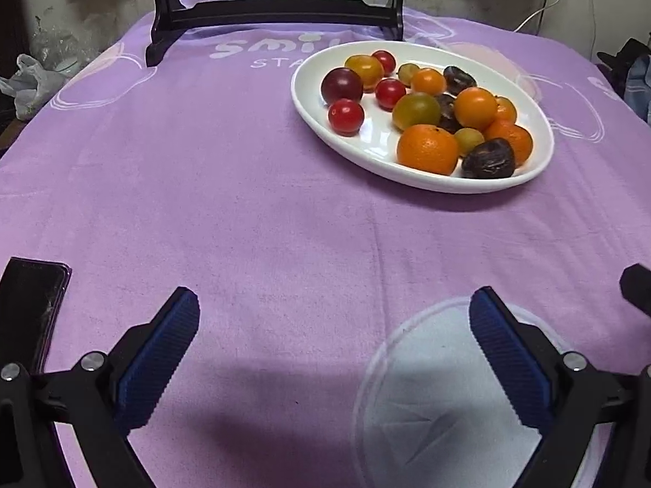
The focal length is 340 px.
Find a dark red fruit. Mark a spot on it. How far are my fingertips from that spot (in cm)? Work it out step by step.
Where the fingertips would meet: at (332, 286), depth: about 13.1 cm
Dark red fruit: at (343, 83), depth: about 28.9 cm
Ahead = object depth - fingertip depth = 28.9 - 13.1 = 15.8 cm
Right of the fingertips: about 0.9 cm
Down from the fingertips: about -13.7 cm
Total distance = sqrt(ahead^2 + right^2 + down^2) = sqrt(15.8^2 + 0.9^2 + (-13.7)^2) = 20.9 cm
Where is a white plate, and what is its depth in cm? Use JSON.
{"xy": [306, 83], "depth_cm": 31.1}
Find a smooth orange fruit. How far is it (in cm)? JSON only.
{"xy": [425, 147], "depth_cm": 22.4}
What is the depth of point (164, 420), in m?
0.13
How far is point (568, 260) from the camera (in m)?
0.21
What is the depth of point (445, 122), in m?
0.29
